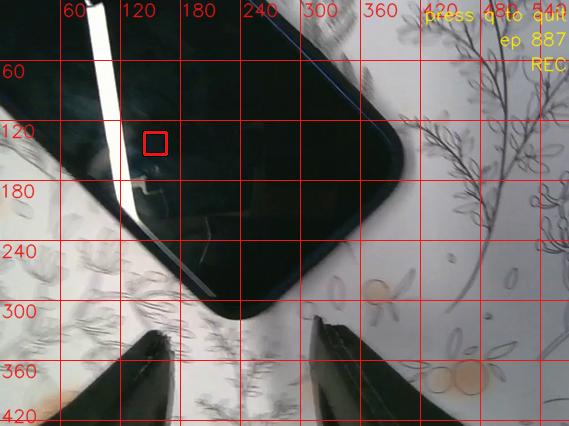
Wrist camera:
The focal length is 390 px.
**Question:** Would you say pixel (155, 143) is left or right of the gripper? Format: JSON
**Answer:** {"answer": "left"}

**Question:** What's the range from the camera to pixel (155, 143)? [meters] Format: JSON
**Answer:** {"answer_m": 0.120}

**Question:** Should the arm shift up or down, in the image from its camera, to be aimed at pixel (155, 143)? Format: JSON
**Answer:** {"answer": "up"}

